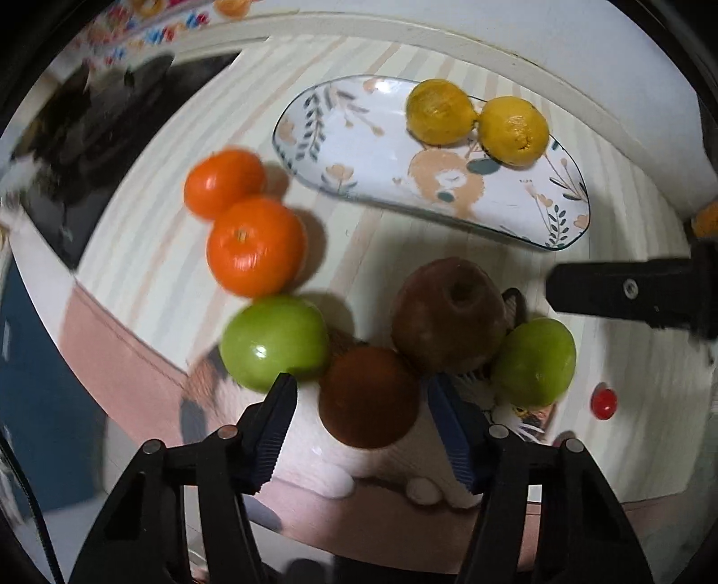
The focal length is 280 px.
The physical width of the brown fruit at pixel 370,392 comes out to 4.7 cm.
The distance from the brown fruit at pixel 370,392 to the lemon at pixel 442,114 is 19.1 cm.
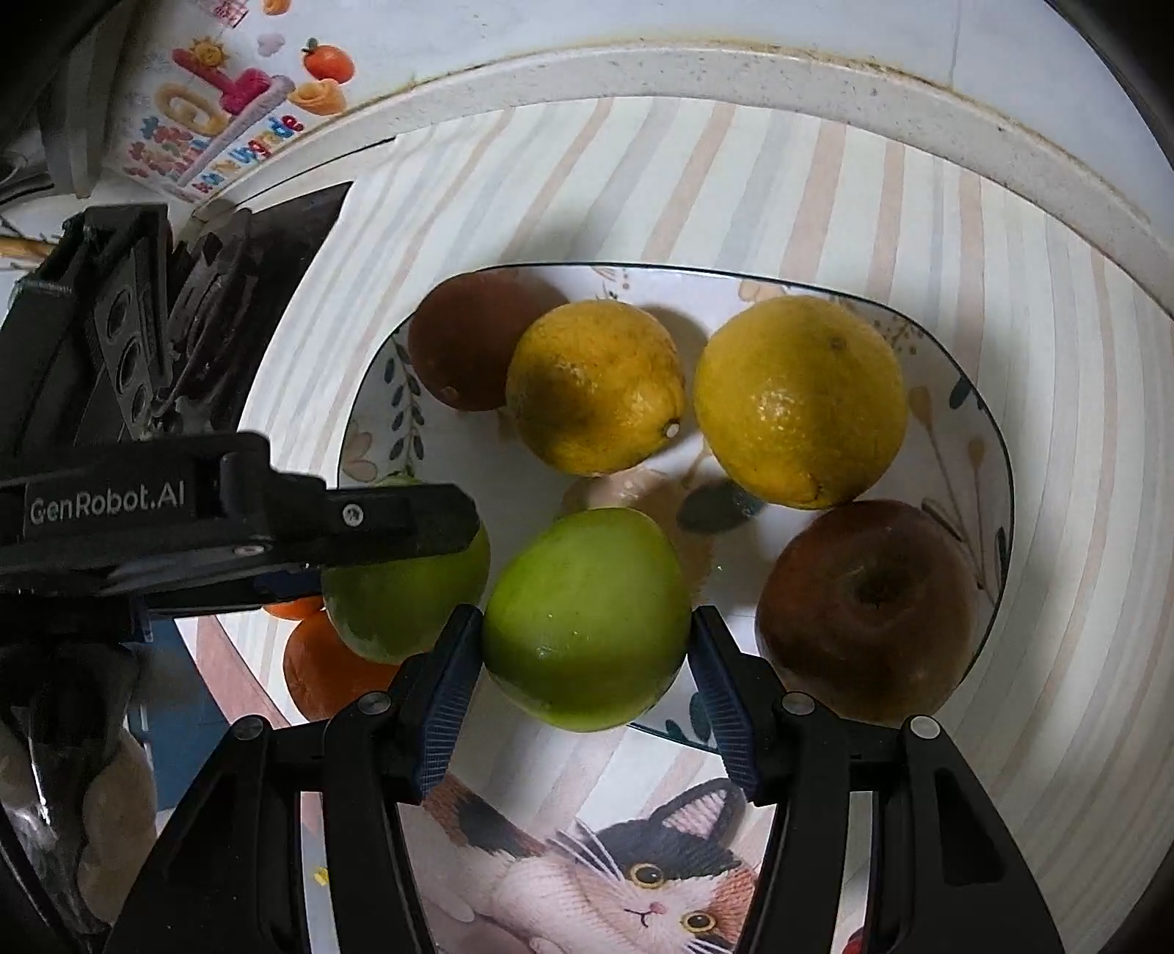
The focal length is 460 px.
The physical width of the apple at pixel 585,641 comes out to 5.4 cm.
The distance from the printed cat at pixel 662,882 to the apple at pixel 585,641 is 15.0 cm.
